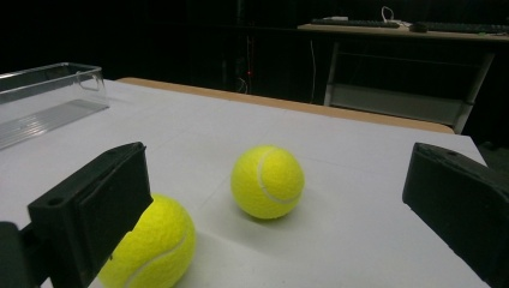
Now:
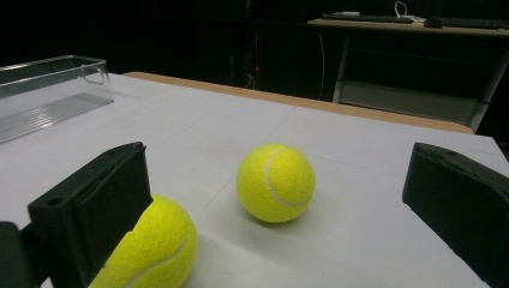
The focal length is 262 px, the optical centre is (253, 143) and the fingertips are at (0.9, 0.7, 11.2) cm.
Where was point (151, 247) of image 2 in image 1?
[154, 240]
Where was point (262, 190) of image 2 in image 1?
[254, 188]
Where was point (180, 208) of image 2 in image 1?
[180, 205]
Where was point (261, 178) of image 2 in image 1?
[253, 177]
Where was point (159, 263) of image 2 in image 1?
[161, 255]
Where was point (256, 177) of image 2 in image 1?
[249, 176]
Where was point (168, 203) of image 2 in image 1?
[168, 201]
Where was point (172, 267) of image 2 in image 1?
[174, 258]
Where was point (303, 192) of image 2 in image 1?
[292, 189]
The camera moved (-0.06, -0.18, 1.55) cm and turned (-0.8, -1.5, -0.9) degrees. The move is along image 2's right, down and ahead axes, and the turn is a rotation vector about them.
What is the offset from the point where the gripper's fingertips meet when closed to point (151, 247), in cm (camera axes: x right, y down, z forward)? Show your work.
Same point in image 1: (154, 240)
Lens distortion: small
With the camera's turn undone = (154, 240) rotated by (0.8, 1.5, 0.9) degrees = (161, 233)
Shift in y = 233 − 247 = -14 px
Pixels from centre = 233 − 143 = 90 px
Depth = (focal length × move down − pixels from centre × move ahead) ÷ shift = (262 × (-0.18) − 90 × 1.55) ÷ (-14) = (-47.16 − 139.5) ÷ (-14) = -186.66 ÷ (-14) = 13.3 cm
Right of the camera = (x − centre x) × depth ÷ focal length = (151 − 253) × 13.3 ÷ 262 = -5.2 cm
Down from the camera = (y − centre y) × depth ÷ focal length = (247 − 143) × 13.3 ÷ 262 = 5.3 cm
Offset = (right, down, depth) − fingertips = (-5.2, 5.3, 13.3) − (0.9, 0.7, 11.2) = (-6.1, 4.6, 2.1) cm
Between the fingers? no
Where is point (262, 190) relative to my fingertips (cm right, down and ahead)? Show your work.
Same point in image 1: (254, 188)
Lens distortion: small
With the camera's turn undone = (254, 188) rotated by (0.8, 1.5, 0.9) degrees = (260, 184)
Shift in y = 184 − 190 = -6 px, too small to triangulate
Depth by eye ≈ 19.3 cm
Right of the camera = (x − centre x) × depth ÷ focal length = (262 − 253) × 19.3 ÷ 262 = 0.7 cm
Down from the camera = (y − centre y) × depth ÷ focal length = (190 − 143) × 19.3 ÷ 262 = 3.5 cm
Offset = (right, down, depth) − fingertips = (0.7, 3.5, 19.3) − (0.9, 0.7, 11.2) = (-0.2, 2.8, 8.1) cm
Between the fingers? no
